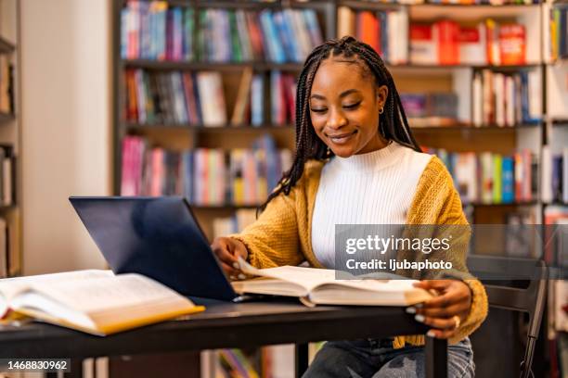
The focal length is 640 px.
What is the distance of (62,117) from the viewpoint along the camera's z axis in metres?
2.88

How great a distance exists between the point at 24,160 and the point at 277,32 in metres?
1.30

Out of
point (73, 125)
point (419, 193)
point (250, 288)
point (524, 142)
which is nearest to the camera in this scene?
point (250, 288)

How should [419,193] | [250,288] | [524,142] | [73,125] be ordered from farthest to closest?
[524,142] → [73,125] → [419,193] → [250,288]

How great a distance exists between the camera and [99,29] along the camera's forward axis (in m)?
2.91

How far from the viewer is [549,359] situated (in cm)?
294

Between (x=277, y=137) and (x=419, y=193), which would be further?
(x=277, y=137)

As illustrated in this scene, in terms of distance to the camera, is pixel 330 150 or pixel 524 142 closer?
pixel 330 150

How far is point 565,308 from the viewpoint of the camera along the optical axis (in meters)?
3.04

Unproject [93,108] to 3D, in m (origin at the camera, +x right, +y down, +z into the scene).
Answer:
(-0.87, -0.36, 2.92)

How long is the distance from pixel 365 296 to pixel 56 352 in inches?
16.5

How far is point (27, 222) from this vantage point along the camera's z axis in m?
2.86

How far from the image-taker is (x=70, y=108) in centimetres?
289

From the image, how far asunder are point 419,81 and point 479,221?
832 mm

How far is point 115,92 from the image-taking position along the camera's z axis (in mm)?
3023

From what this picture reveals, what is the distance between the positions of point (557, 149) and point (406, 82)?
0.85 metres

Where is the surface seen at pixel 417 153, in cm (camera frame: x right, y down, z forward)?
(28, -8, 137)

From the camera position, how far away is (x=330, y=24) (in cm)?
312

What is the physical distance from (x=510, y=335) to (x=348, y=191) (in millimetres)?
544

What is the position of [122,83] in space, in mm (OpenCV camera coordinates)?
(-753, -492, 3002)

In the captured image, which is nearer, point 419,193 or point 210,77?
point 419,193

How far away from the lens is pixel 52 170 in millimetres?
2875

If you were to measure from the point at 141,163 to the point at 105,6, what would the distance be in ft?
2.39
